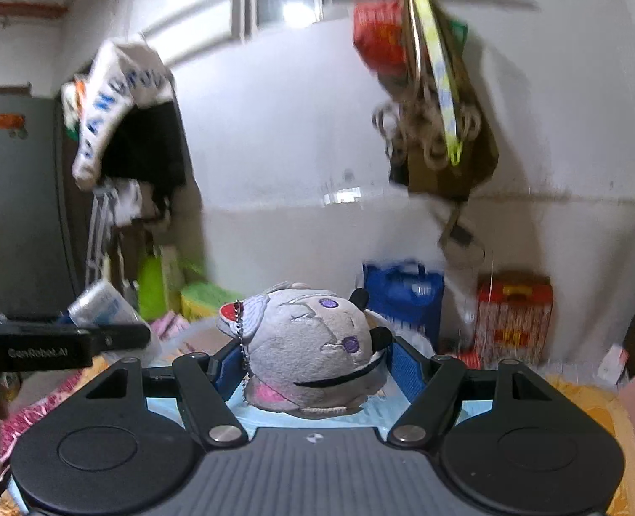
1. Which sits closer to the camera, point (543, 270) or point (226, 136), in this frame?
point (543, 270)
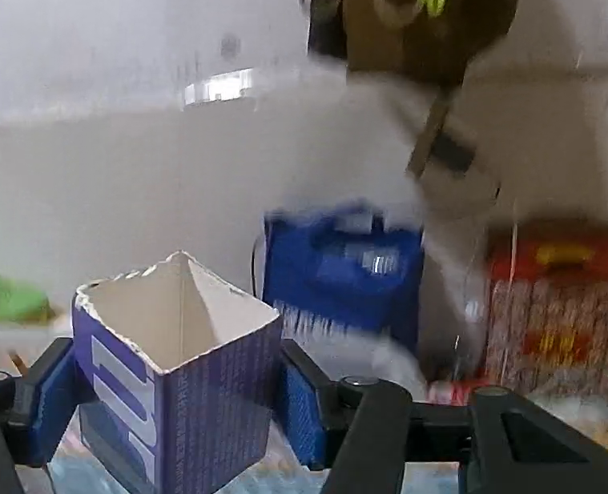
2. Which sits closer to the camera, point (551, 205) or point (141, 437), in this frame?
point (141, 437)
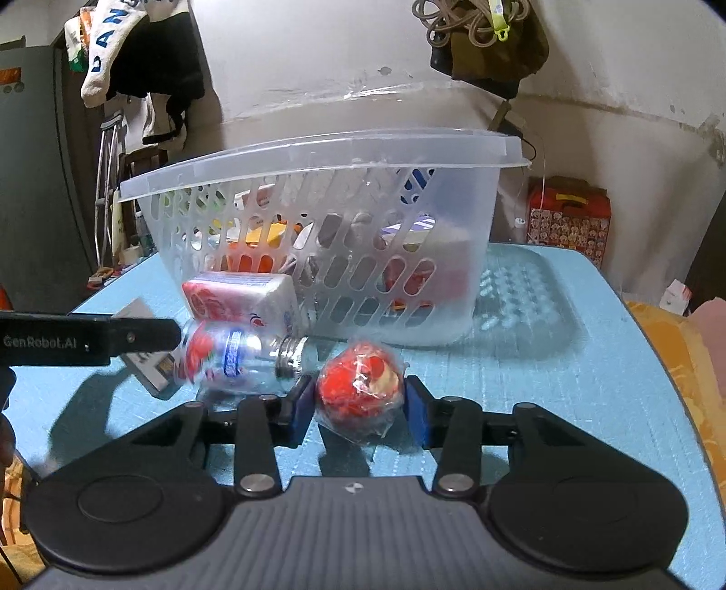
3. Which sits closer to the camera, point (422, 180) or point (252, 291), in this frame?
point (422, 180)
